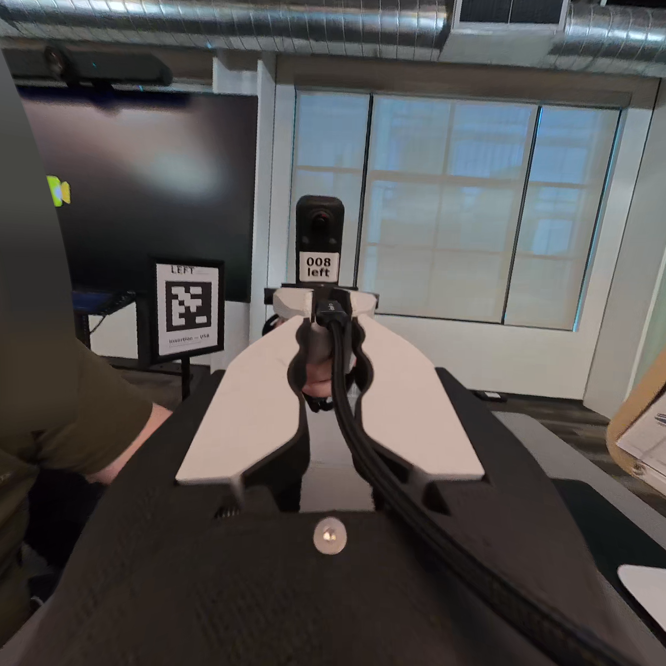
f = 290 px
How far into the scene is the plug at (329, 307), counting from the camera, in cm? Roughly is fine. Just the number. 16
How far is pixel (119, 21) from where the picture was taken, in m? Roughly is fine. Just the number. 2.03
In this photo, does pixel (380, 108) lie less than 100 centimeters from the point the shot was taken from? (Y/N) N.
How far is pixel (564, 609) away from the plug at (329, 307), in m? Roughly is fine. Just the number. 0.13
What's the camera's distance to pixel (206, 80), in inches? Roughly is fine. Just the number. 105
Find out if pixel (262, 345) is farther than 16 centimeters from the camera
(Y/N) N.
